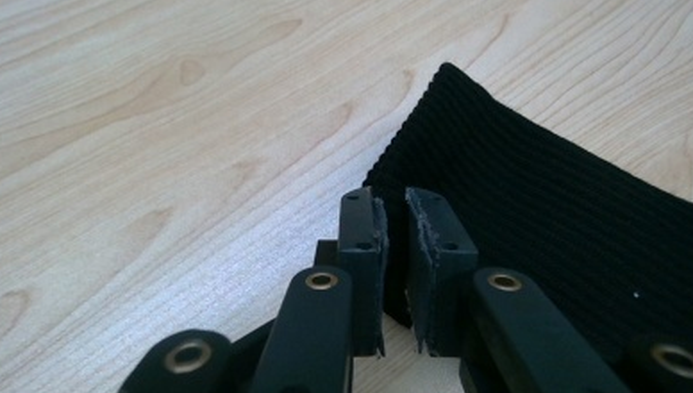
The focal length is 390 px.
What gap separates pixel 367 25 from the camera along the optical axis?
18.9 cm

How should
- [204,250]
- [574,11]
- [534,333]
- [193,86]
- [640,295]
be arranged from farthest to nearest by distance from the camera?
[574,11] → [193,86] → [204,250] → [640,295] → [534,333]

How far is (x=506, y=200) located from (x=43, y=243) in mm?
164

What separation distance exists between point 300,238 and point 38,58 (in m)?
0.153

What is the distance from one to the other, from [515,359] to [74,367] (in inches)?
5.08

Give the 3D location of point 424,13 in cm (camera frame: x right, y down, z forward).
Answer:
(3.9, -9.2, 19.4)

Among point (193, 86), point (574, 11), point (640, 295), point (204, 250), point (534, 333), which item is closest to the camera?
point (534, 333)

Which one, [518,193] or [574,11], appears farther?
[574,11]

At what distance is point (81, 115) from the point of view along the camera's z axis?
16.4 cm

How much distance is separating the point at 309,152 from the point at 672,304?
0.413ft

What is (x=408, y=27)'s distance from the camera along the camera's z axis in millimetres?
189

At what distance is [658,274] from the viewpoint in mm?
112

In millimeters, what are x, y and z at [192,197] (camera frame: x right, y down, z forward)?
(-58, 0, 146)

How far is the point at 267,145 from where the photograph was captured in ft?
0.515

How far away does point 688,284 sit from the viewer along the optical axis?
0.362 feet

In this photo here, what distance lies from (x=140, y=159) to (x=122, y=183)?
11 millimetres

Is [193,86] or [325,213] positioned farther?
[193,86]

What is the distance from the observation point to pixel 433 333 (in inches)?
3.10

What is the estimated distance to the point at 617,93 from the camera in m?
0.170

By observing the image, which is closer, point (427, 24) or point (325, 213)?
point (325, 213)

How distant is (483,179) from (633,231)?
49 mm

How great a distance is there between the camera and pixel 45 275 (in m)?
0.132

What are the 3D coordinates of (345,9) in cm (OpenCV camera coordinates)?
(0.0, -9.4, 19.5)
